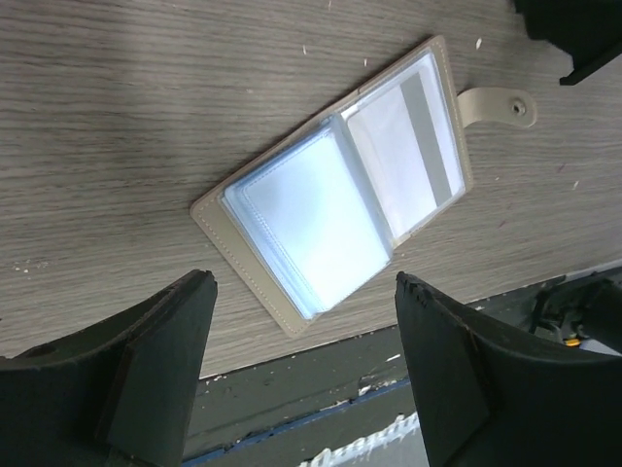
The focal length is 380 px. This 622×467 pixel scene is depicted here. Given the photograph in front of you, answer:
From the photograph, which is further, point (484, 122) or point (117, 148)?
point (484, 122)

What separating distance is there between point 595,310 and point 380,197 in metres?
0.329

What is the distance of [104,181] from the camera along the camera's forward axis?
0.503 feet

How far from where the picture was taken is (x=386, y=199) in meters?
0.220

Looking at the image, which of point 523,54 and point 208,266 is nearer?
point 208,266

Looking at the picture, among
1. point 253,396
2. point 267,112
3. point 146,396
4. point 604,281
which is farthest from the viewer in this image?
point 604,281

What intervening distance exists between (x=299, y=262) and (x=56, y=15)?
0.463 ft

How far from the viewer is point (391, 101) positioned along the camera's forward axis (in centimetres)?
19.5

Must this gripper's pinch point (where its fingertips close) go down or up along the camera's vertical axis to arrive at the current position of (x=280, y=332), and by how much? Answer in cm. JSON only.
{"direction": "down", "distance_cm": 4.0}

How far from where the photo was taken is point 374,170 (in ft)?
0.678

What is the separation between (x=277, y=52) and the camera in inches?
6.57

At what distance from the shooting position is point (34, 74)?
0.428 feet

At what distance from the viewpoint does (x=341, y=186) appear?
0.193 m

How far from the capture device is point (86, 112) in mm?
142

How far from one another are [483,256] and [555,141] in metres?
0.103

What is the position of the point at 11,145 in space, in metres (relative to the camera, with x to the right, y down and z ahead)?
(-0.107, -0.032, 0.135)

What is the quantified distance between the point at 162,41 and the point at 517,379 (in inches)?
6.19

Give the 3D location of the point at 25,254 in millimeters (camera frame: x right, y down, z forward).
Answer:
(-113, 7, 149)

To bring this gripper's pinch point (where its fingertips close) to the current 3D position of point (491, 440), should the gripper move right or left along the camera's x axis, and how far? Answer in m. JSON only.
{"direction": "right", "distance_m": 0.038}

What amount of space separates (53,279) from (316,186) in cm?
12.1

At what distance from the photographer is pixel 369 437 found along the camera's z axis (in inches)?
12.46

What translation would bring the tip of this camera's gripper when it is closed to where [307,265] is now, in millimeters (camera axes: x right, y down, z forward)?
(1, -2, 56)

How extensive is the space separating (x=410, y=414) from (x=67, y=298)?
29.1 cm

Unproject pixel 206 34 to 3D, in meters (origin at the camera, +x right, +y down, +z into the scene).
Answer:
(-0.042, -0.080, 0.151)

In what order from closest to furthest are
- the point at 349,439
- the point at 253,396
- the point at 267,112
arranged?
the point at 267,112
the point at 253,396
the point at 349,439

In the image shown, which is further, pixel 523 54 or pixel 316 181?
pixel 523 54

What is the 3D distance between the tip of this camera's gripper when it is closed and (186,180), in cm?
7.0
